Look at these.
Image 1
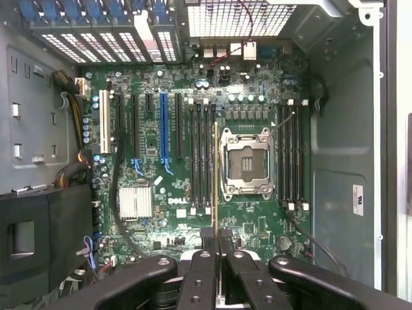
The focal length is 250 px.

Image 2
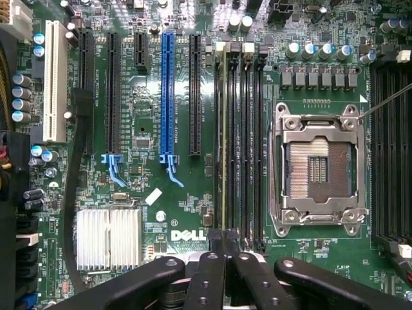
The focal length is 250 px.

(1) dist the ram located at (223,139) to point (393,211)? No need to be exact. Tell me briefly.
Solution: approx 0.15 m
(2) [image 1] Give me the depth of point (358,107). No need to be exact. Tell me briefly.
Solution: About 0.26 m.
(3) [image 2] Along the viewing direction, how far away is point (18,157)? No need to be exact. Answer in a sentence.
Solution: Point (18,157) sits about 0.17 m away.
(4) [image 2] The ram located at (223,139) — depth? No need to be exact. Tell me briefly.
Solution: Roughly 0.19 m from the viewpoint.
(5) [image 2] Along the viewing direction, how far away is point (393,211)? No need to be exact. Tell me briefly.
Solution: 0.20 m or so.
